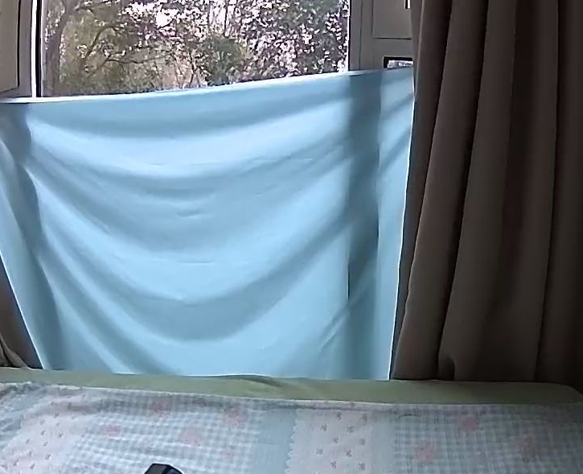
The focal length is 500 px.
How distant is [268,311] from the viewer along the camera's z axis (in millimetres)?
1226

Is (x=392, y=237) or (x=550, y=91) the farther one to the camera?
(x=392, y=237)

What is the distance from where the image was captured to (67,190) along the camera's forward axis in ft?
4.031

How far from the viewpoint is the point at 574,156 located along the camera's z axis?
81.3cm

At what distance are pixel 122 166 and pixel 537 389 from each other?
1.096 m

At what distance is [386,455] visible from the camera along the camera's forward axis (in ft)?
2.492

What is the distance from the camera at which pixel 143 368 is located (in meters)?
1.330

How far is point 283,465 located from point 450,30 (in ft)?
2.644

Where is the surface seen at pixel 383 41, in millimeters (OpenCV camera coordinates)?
(182, -440, 1029)

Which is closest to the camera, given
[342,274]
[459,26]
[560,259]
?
[459,26]

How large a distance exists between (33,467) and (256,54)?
3.239ft

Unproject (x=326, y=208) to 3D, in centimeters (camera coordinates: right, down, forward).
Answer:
(8.0, -6.6, 113.6)

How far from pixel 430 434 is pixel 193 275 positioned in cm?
70.6

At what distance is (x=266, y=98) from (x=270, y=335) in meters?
0.580

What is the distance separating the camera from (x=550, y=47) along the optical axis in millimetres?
762

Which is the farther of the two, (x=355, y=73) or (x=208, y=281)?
(x=208, y=281)

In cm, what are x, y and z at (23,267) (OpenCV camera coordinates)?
(-80.1, 5.1, 131.4)

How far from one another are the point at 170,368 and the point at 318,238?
55.7 centimetres

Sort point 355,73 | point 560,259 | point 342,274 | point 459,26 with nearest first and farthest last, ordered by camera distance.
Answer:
point 459,26 < point 560,259 < point 355,73 < point 342,274

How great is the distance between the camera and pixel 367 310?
1.187 metres

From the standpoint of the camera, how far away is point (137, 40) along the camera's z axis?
3.757ft

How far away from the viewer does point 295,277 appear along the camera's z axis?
1193 millimetres

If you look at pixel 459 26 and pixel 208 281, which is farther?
pixel 208 281
